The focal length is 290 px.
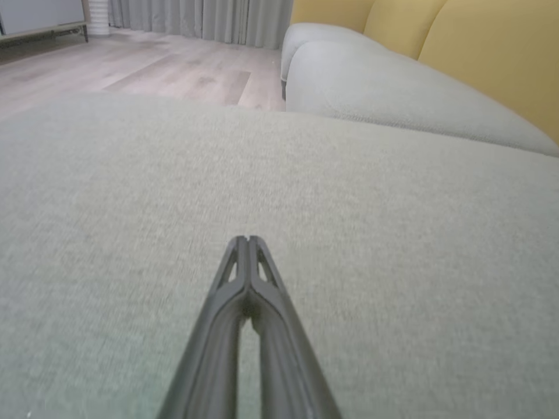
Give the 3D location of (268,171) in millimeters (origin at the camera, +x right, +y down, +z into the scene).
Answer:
(-10, -32, 244)

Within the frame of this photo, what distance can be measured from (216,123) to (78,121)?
0.148 meters

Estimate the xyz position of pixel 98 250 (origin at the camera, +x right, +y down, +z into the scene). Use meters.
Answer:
(-0.105, 0.024, 0.153)

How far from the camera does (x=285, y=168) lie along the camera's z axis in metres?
0.252

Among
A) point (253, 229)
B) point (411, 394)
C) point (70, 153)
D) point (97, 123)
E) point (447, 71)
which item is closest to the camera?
point (411, 394)

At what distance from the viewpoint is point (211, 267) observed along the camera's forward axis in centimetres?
15.8

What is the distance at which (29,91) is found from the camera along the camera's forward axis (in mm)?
1262

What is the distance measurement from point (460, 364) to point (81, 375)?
0.177 meters

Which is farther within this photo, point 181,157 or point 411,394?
point 181,157

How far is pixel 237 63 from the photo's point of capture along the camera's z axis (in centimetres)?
239.5

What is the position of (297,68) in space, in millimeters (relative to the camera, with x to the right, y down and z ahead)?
(70, -571, 1190)

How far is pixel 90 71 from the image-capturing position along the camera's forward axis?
165.0 centimetres

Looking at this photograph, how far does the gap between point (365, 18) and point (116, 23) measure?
2731mm

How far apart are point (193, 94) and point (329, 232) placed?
5.315 feet

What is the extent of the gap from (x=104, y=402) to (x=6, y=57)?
2.551m

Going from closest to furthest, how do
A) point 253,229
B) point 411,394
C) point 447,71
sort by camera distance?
point 411,394
point 253,229
point 447,71

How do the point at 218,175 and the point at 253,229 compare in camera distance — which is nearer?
the point at 253,229

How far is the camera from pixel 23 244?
0.482 feet

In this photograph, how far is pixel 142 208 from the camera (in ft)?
0.604

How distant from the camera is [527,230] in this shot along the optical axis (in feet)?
0.774

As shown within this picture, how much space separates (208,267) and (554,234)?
269 millimetres

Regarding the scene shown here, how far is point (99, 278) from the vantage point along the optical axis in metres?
0.140

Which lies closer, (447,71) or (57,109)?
(57,109)
